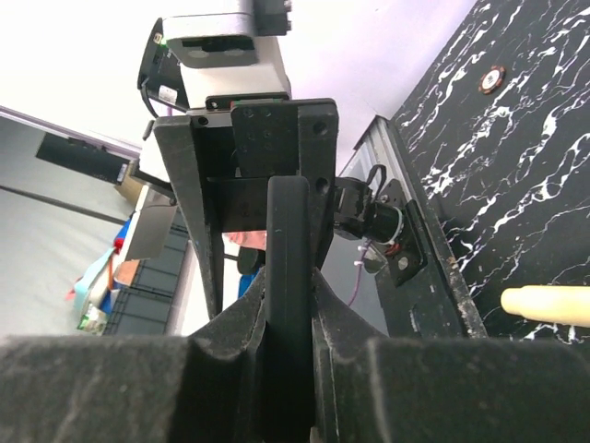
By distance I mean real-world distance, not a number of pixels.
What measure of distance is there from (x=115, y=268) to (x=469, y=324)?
2425 millimetres

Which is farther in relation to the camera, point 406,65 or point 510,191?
point 406,65

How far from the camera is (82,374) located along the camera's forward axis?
32 millimetres

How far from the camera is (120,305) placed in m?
2.248

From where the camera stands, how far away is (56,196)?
287.1cm

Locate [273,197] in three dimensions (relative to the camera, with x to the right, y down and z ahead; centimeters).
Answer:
(-0.7, -0.8, 11.2)

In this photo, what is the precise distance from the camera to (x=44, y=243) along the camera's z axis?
8.541 feet

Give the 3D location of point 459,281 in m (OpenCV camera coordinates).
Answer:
(0.203, 0.069, 0.444)

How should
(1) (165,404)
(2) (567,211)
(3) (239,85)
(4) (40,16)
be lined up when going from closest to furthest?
1. (1) (165,404)
2. (3) (239,85)
3. (2) (567,211)
4. (4) (40,16)

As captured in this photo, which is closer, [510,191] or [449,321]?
[510,191]

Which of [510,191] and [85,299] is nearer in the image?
[510,191]

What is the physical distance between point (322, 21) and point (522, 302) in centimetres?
56.8

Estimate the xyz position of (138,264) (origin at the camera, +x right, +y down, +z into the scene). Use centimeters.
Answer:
(-107.4, 26.8, 246.8)

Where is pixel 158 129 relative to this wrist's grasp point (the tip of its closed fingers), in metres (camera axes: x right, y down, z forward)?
(-0.072, -0.070, 0.042)

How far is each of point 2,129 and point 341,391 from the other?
13.168 ft

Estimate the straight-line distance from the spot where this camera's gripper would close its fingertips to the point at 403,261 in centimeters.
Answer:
43.2

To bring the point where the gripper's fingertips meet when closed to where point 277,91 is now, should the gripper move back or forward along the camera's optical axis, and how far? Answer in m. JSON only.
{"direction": "forward", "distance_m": 0.059}

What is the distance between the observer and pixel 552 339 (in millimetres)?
322

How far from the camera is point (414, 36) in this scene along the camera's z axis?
0.667 m

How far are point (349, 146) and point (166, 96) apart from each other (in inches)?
24.59

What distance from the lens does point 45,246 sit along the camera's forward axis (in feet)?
8.503

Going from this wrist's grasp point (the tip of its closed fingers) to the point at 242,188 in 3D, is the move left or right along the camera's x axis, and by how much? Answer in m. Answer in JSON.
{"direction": "left", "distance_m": 0.030}

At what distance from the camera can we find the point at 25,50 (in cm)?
68.0

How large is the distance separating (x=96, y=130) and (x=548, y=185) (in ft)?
2.725

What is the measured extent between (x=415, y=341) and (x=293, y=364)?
0.194ft

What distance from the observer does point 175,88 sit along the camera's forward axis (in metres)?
0.260

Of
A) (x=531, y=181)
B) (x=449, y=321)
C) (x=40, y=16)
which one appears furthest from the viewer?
(x=40, y=16)
